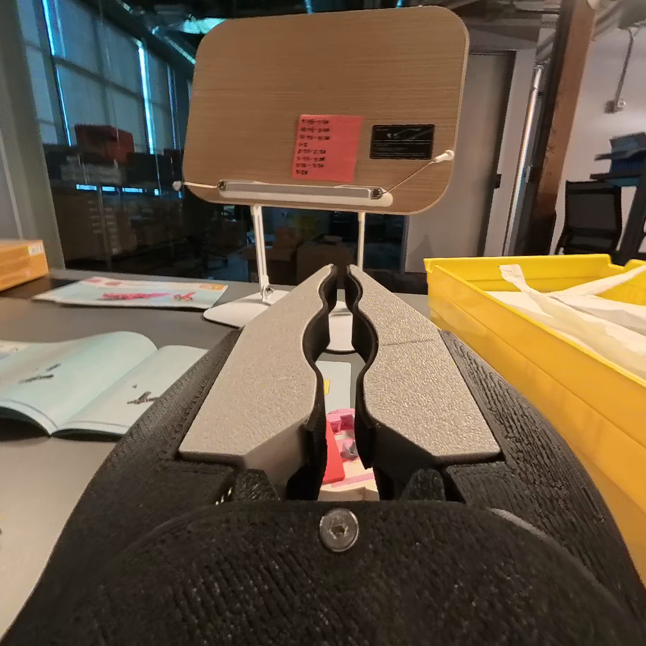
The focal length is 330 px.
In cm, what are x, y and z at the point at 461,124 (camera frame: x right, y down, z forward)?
(155.6, -222.4, 347.6)

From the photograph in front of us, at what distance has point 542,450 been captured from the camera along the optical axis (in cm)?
6.4

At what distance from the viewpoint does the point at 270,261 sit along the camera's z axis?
123.50 inches

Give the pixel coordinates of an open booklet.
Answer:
(52, 382)

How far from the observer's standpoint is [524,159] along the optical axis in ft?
11.219

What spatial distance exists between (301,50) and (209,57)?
12.7 cm

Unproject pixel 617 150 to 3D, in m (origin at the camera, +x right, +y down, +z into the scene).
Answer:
(1.743, -1.020, 1.794)

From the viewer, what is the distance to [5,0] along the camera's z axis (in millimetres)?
2549

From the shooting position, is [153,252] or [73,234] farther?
[153,252]

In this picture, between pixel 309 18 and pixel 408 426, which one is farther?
pixel 309 18

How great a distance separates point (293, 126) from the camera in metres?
0.393

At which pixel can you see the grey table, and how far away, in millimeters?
(9,481), 202 millimeters

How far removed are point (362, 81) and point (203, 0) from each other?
4.431 metres

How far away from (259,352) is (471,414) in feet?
0.176

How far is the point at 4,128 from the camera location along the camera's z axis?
2.673 metres

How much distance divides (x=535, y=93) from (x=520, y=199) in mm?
1208

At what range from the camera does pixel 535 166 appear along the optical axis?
236.4cm

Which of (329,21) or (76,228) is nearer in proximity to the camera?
(329,21)

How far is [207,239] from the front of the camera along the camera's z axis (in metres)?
3.961

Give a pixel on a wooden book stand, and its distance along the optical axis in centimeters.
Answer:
(323, 106), 38.2 centimeters
